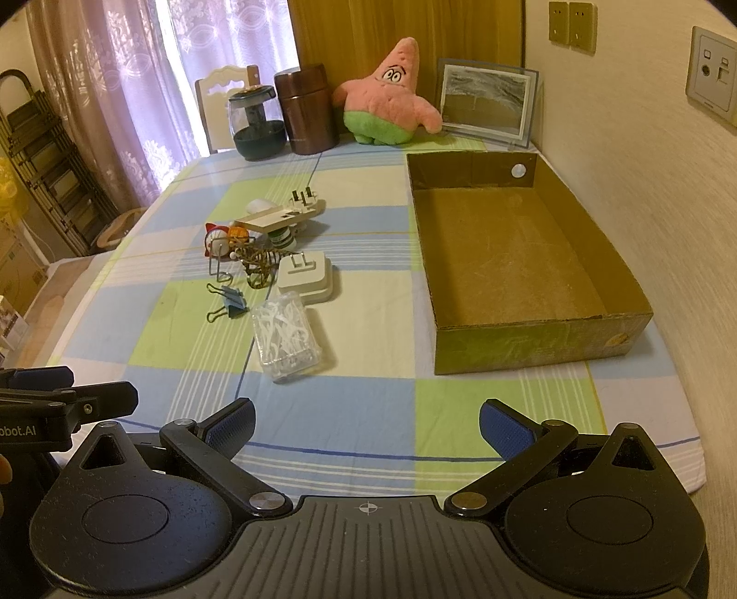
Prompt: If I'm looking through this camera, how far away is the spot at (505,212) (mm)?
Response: The depth is 459mm.

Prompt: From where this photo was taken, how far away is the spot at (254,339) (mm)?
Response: Looks like 367mm.

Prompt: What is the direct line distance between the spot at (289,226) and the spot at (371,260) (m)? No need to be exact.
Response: Roughly 0.14m.

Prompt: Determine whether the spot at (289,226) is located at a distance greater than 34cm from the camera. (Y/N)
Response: Y

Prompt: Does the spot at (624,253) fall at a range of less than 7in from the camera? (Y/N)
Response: N

